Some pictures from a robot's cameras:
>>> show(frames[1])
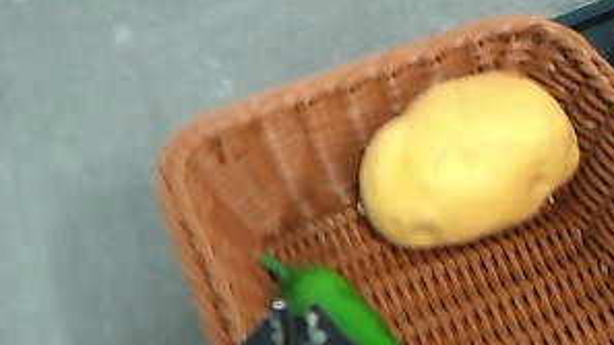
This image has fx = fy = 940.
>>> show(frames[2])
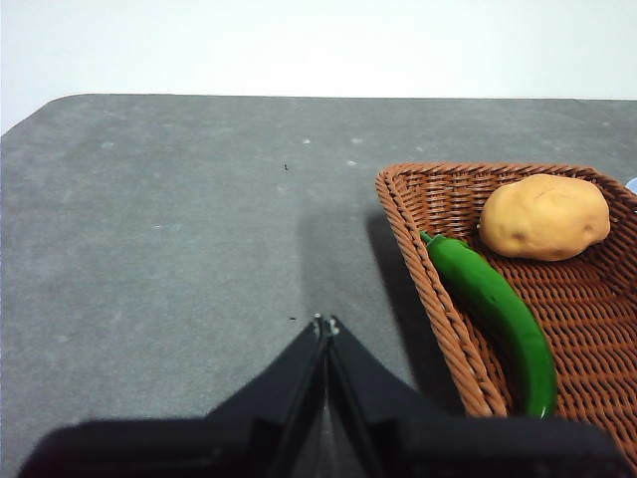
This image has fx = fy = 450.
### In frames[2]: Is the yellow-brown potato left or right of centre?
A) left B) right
B) right

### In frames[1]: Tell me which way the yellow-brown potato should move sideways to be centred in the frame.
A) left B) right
A) left

